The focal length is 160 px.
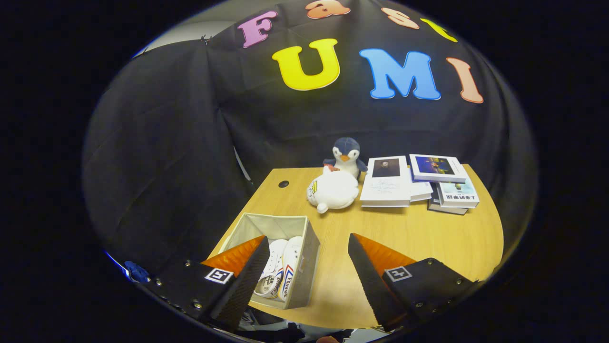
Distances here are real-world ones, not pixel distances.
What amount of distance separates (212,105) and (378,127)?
1.009 m

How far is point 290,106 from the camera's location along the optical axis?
28.45 inches

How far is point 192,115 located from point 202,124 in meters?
0.101

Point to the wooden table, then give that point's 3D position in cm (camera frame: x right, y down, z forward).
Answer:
(428, 238), at (37.1, 21.6, 34.2)

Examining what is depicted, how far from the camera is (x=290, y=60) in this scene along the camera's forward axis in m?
0.545

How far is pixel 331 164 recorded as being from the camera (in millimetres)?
639

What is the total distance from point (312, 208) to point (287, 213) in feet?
0.344

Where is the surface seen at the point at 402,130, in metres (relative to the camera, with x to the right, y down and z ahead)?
(0.447, -0.255, 0.617)

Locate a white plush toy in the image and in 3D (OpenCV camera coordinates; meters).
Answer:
[333,190], at (0.082, 0.051, 0.518)

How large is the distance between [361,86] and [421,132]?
0.377 meters

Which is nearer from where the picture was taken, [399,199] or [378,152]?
[399,199]

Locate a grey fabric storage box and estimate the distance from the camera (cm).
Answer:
[304,259], 29.4 cm

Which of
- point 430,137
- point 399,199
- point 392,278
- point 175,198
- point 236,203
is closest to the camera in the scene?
point 392,278

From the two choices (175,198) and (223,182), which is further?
(223,182)

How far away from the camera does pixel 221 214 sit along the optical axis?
0.936 metres

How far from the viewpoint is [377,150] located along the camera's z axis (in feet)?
2.408

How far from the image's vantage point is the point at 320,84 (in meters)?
0.602

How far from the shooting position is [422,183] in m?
0.466

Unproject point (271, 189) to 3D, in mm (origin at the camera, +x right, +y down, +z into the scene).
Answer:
(-189, 69, 783)

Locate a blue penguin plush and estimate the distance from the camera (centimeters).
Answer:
(346,155), 55.4 centimeters

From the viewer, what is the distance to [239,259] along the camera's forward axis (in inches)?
3.66
